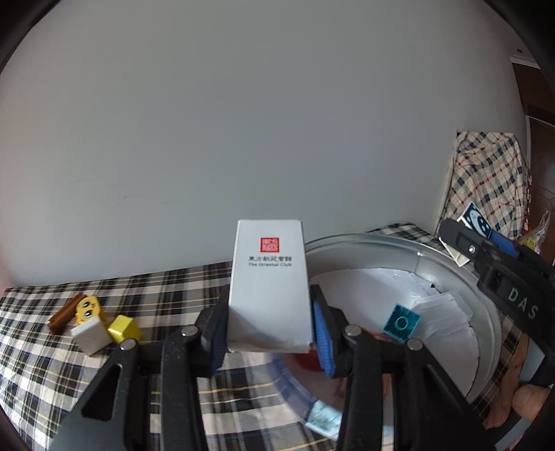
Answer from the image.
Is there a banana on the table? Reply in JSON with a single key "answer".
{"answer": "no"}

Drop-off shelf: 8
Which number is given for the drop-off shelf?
The drop-off shelf is number 8.

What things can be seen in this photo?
A boxed item in a black gripper, a large round container with small objects in it, a few small blocks, a checked tablecloth, another gripper and part of a person's hand are in view.

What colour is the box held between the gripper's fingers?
Mostly white

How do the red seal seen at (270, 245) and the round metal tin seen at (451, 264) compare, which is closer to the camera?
the red seal

